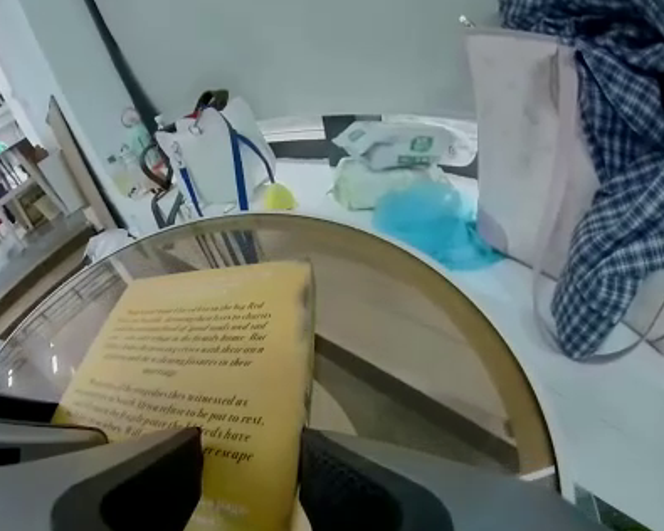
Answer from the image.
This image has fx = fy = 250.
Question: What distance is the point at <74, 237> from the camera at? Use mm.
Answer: 1209 millimetres

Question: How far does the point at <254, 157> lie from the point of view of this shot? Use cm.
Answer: 45.2 centimetres

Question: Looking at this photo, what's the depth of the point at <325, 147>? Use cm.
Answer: 60.2 centimetres

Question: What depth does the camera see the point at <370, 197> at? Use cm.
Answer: 39.4 centimetres

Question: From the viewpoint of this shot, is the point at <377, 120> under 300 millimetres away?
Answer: no

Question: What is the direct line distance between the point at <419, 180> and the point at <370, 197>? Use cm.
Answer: 7.2 centimetres

